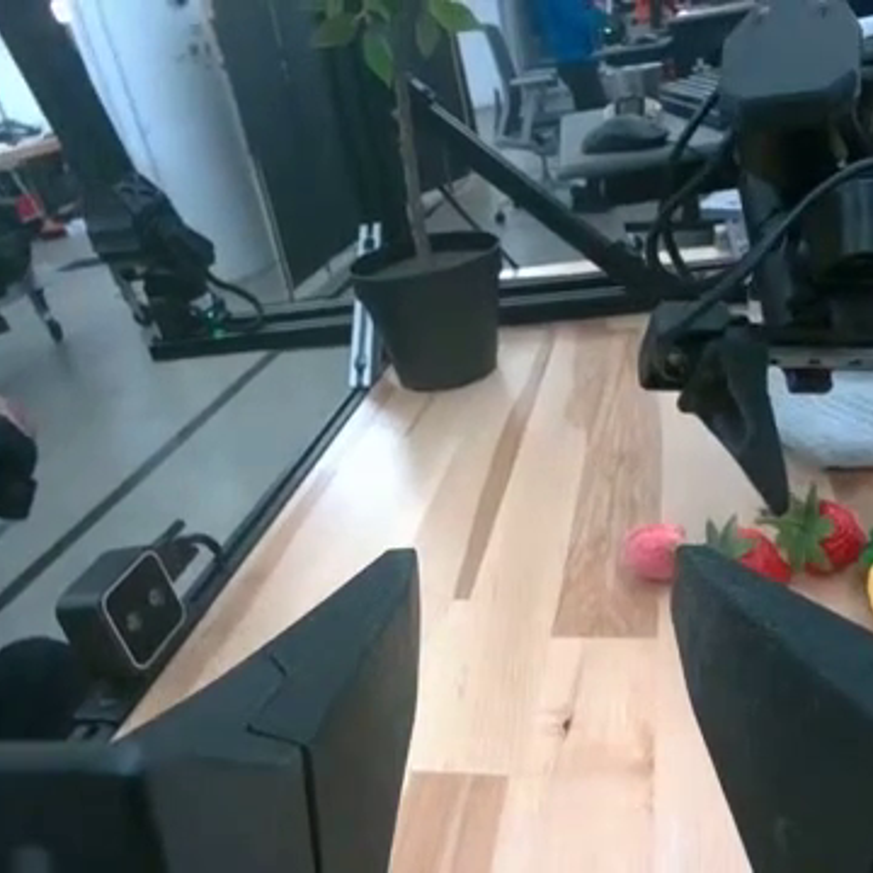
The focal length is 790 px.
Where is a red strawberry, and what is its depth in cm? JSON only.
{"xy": [823, 541], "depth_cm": 34.0}
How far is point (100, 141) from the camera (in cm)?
70.2
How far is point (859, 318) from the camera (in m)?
0.37
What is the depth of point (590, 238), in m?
0.67
